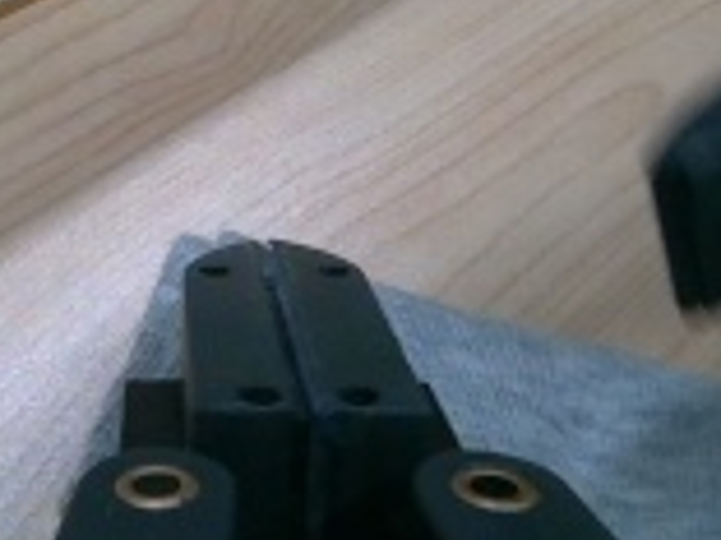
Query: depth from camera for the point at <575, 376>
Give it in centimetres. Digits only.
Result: 14.1
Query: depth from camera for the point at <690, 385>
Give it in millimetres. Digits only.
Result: 144
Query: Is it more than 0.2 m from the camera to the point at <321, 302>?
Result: no
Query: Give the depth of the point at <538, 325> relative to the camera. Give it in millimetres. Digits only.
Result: 156
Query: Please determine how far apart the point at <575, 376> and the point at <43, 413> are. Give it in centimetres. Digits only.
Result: 7.1
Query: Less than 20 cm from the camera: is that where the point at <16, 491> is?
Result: yes
